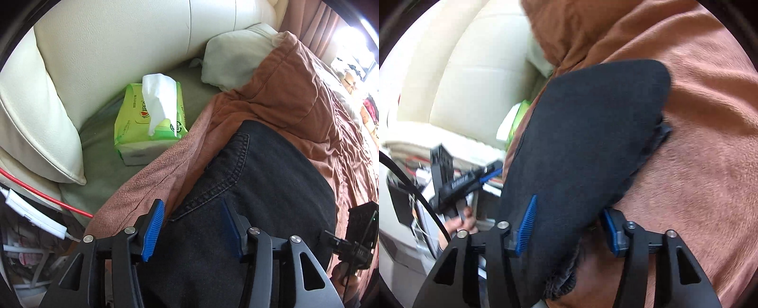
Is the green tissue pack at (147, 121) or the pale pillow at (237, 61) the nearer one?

The green tissue pack

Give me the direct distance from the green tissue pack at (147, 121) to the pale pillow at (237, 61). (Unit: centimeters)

23.3 cm

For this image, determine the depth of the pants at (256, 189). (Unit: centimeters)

15.6 cm

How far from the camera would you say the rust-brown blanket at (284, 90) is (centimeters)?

22.0 cm

